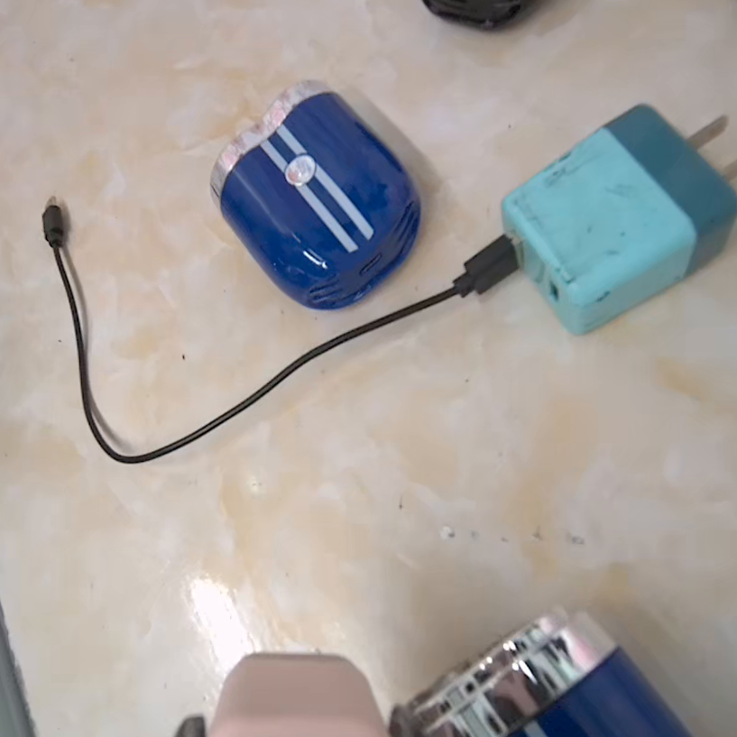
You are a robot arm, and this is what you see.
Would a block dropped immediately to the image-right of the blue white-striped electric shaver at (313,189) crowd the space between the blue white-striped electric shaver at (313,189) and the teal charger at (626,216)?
yes
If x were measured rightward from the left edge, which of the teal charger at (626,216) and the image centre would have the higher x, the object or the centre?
the object
